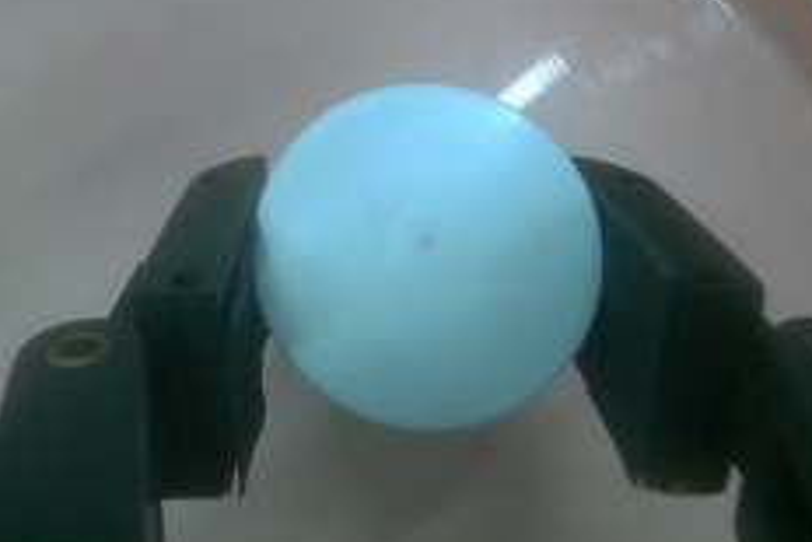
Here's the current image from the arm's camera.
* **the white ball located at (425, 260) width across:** 35 mm
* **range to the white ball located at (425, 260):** 74 mm
